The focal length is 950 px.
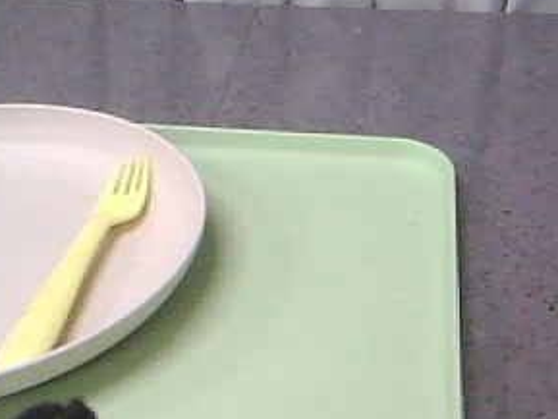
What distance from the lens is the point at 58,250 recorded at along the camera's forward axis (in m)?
0.47

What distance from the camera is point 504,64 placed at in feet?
2.10

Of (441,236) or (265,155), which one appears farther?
(265,155)

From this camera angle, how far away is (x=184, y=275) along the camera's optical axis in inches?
17.93

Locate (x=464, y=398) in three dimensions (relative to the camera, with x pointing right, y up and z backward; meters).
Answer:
(0.075, -0.077, -0.382)

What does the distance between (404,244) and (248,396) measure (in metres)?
0.12

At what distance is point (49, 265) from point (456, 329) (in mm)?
197

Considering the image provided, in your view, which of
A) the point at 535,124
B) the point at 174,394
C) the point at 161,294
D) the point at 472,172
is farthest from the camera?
the point at 535,124

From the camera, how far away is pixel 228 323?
0.42 metres

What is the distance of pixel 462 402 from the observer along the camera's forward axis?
0.36 meters

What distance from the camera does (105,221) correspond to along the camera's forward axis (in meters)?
0.48

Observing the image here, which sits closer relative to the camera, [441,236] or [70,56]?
[441,236]

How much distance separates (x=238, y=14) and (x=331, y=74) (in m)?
0.12

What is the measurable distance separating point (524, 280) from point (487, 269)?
1.9 centimetres

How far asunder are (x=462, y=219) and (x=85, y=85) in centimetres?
27.7

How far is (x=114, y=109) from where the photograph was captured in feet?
1.98

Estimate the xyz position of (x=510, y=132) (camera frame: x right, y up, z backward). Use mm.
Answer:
(139, 46, -563)

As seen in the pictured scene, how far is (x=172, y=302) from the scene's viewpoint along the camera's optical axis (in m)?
0.44

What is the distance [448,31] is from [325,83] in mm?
124

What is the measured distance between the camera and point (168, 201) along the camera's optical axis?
498 mm

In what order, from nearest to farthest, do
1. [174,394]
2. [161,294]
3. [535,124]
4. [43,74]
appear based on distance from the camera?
[174,394] < [161,294] < [535,124] < [43,74]

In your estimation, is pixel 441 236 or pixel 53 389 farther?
pixel 441 236

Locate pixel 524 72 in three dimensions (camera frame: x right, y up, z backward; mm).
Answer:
(165, 92, -631)
